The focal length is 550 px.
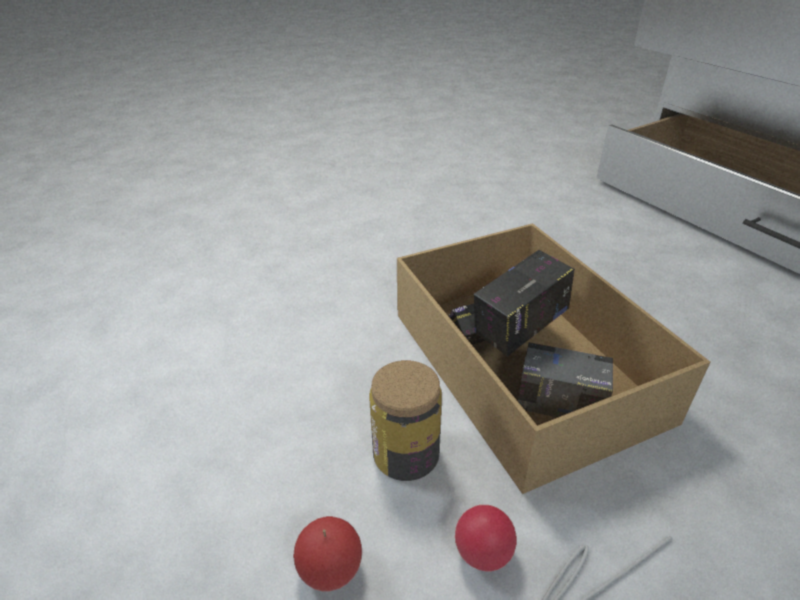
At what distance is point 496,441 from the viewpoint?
2.299 feet

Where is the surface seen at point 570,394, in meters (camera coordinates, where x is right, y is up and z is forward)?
(0.227, -0.126, 0.728)

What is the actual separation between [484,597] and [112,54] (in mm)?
2653

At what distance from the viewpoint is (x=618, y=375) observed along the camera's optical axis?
2.704ft

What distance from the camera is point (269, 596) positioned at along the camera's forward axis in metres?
0.579

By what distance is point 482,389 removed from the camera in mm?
699

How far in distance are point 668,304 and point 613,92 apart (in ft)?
3.991

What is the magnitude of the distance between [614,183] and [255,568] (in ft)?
3.652

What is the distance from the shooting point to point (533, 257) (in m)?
0.777

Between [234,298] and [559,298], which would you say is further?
[234,298]

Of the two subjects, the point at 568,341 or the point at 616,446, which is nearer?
the point at 616,446

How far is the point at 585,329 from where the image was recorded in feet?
2.909

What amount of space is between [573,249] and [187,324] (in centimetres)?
74.8

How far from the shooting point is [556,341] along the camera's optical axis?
34.88 inches

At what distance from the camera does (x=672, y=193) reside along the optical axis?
1171mm

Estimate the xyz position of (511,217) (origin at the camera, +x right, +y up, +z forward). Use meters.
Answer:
(0.247, 0.183, 1.214)

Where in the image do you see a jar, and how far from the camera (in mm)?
[406, 419], 615 mm
